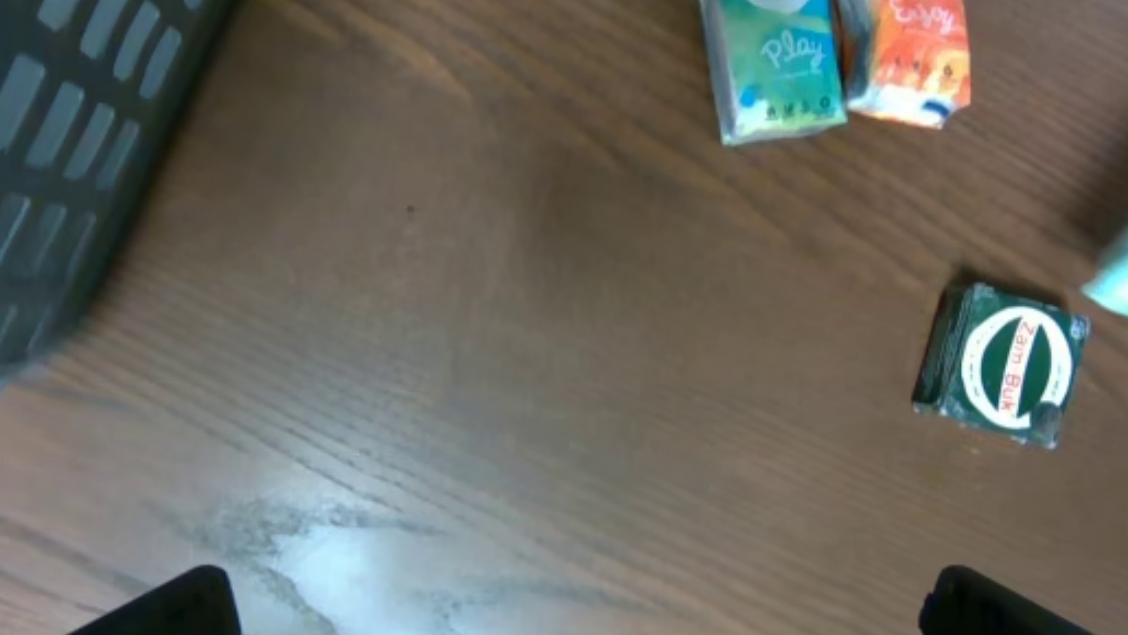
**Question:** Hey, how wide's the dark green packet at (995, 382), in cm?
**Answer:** roughly 6.8 cm

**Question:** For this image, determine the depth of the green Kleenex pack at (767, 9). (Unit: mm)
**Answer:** It's 299 mm away.

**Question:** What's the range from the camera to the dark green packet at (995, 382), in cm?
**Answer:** It's about 32.3 cm away.

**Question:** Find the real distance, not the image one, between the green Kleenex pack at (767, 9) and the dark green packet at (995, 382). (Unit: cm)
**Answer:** 19.5 cm or so.

